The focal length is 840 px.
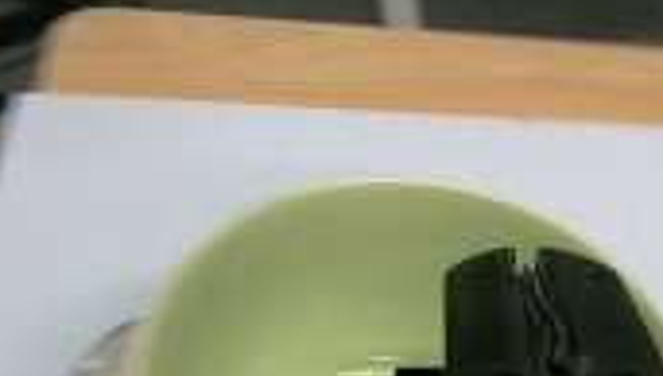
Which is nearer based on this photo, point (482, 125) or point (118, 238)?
point (118, 238)

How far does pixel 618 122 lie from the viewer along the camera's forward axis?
39.7 centimetres

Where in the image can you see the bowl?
(265, 370)

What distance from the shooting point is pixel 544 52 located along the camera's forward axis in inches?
17.24

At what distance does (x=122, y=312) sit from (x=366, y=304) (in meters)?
0.082

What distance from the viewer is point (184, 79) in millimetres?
387

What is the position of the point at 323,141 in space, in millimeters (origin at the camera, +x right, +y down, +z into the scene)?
(-2, -17, 333)

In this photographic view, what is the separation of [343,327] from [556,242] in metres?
0.061

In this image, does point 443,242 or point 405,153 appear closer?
point 443,242

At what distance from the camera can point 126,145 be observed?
0.321 metres

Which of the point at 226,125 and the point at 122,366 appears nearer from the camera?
the point at 122,366

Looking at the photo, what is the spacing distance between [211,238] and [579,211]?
0.173m

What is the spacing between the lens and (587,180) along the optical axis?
1.090ft

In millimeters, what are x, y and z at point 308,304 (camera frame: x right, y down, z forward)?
(-6, 30, 219)

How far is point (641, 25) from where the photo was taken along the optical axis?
1669mm

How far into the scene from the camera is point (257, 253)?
8.10 inches

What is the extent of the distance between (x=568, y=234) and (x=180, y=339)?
0.096 meters

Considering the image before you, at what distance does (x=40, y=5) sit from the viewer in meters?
1.437
